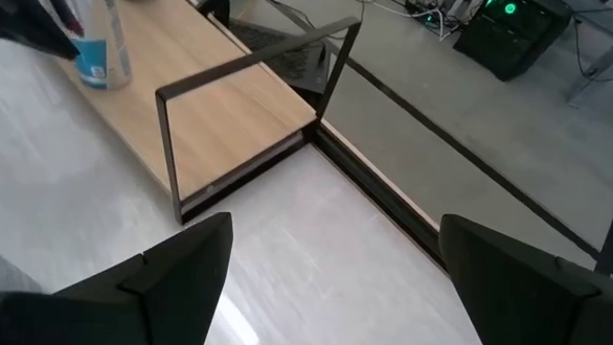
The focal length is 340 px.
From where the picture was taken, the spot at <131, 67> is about 0.40 metres away.
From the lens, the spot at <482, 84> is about 2.36 metres away.
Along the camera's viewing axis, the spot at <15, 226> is 0.32 metres out.
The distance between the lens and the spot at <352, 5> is 2.61 metres.
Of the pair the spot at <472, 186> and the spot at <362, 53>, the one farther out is the spot at <362, 53>.
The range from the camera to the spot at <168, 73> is 0.41 metres.
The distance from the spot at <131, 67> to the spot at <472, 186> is 1.72 metres.
